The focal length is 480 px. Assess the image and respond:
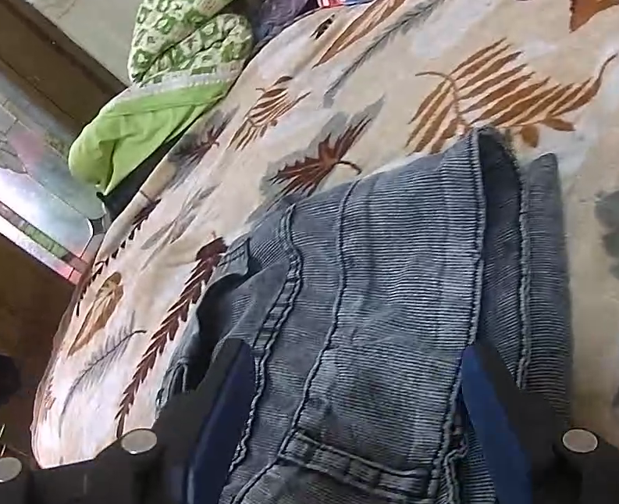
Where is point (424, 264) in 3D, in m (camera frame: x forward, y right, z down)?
(0.190, 0.046, 0.005)

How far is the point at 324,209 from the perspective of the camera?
0.235 m

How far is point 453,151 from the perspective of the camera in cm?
18.6

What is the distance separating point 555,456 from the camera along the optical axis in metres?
0.071

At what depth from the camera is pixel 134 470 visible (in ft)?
0.241

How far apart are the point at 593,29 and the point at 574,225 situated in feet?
0.553

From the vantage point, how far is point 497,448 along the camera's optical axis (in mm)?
85

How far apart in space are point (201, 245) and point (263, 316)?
27.9cm

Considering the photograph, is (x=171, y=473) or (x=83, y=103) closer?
(x=171, y=473)

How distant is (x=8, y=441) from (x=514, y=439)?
1249 mm

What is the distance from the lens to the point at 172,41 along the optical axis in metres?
0.753

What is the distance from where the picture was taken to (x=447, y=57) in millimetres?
366

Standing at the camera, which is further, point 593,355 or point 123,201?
point 123,201

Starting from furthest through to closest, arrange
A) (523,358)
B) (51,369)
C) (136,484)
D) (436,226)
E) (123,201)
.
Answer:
1. (123,201)
2. (51,369)
3. (436,226)
4. (523,358)
5. (136,484)

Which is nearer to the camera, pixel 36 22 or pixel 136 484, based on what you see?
pixel 136 484

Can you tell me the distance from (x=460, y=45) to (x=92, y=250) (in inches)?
44.88

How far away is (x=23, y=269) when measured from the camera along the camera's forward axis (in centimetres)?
106.9

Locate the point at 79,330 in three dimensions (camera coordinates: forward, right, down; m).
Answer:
(0.682, -0.361, 0.125)

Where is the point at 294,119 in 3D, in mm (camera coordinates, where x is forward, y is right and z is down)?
(530, -18, -150)

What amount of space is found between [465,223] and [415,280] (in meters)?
0.031

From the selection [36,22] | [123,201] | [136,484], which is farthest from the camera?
[36,22]

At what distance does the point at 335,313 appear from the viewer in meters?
0.214

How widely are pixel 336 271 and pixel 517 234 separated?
85 millimetres
